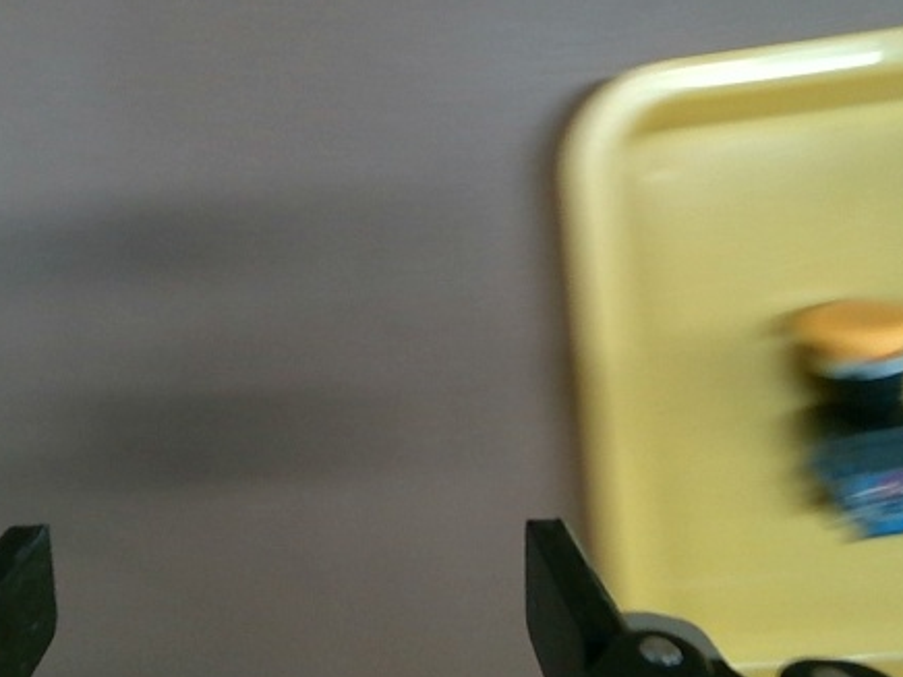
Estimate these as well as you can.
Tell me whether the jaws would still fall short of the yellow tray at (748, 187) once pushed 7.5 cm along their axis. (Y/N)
Y
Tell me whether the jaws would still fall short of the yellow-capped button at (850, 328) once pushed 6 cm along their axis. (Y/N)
Y
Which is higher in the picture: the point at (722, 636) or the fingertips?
In the picture, the fingertips appear higher than the point at (722, 636).
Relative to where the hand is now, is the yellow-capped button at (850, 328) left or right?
Confirmed: right.
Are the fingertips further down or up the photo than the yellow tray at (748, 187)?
The fingertips are further down in the photo.
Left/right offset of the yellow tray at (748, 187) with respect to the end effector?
Roughly 16.4 cm to the right for the yellow tray at (748, 187).
